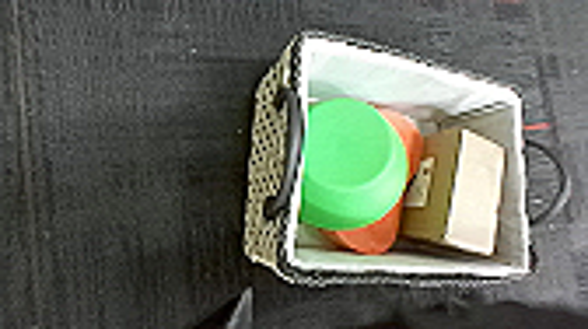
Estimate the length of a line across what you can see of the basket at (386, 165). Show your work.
Actual size ≈ 28.6 cm
Edges: (386, 47), (386, 281)
Size in the image = 281 − 47 = 234 px
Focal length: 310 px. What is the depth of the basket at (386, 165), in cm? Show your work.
Distance from the camera = focal length × actual size / size in the image = 310 × 28.6 / 234 = 37.9 cm
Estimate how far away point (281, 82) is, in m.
0.387
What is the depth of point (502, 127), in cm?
49.2
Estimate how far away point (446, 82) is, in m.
0.441
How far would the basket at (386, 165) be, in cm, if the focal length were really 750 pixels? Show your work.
Distance from the camera = focal length × actual size / size in the image = 750 × 28.6 / 234 = 91.7 cm
